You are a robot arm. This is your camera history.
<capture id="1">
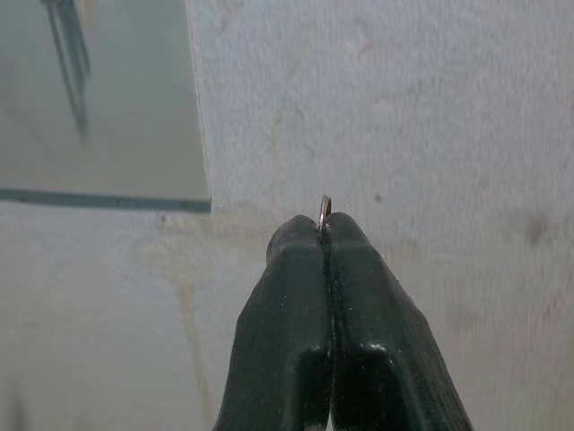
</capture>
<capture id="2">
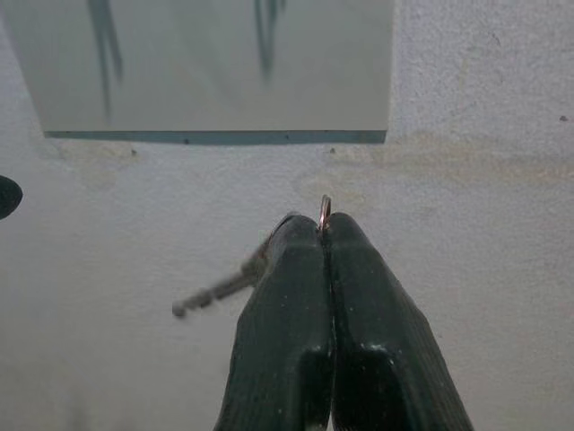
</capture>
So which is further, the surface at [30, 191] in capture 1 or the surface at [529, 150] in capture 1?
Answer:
The surface at [30, 191] in capture 1
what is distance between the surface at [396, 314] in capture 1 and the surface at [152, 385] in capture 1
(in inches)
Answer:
12.1 inches
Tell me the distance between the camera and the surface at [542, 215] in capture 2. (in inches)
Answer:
8.9 inches
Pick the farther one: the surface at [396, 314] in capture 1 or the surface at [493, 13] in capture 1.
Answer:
The surface at [493, 13] in capture 1
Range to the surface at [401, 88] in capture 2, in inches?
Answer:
8.4 inches
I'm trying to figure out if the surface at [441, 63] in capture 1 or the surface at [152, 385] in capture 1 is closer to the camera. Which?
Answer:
The surface at [441, 63] in capture 1
